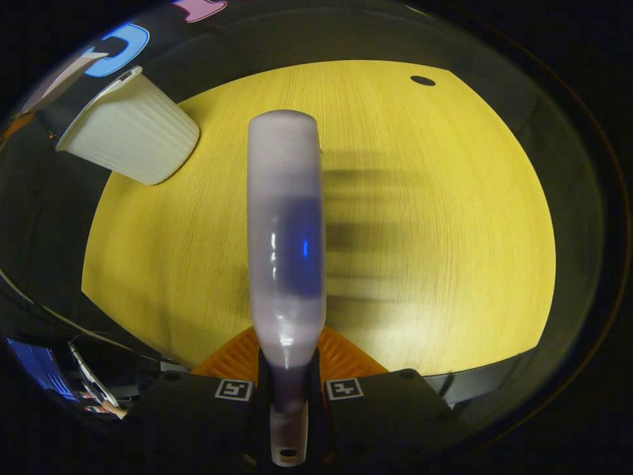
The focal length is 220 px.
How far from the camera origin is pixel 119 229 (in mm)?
295

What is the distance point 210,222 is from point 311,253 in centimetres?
21.0

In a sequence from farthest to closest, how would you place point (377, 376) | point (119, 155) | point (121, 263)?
point (121, 263)
point (119, 155)
point (377, 376)

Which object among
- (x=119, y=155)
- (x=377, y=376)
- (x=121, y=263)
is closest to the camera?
(x=377, y=376)

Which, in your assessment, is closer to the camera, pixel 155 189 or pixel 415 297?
pixel 415 297

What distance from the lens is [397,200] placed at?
214 millimetres

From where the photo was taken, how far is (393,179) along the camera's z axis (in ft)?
0.721

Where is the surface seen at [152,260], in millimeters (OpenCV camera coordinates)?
(-257, 41, 257)

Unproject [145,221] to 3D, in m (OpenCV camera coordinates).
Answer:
(-0.297, -0.034, 0.279)

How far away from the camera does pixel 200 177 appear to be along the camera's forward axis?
27.3cm

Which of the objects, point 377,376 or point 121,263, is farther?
point 121,263

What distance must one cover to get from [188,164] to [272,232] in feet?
1.020

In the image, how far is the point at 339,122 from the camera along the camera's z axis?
0.249 metres

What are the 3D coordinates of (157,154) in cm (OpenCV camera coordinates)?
(-24.3, -15.4, 23.7)

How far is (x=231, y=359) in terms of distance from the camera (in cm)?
8.3

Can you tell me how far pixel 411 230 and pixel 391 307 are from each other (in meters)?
0.090

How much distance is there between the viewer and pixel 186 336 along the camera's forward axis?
0.724ft

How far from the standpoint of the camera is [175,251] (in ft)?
0.825

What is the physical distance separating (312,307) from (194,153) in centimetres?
35.1

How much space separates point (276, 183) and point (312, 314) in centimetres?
6.9

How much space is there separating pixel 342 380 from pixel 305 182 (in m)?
0.099

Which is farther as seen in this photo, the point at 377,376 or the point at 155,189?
the point at 155,189

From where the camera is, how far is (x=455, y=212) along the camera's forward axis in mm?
200
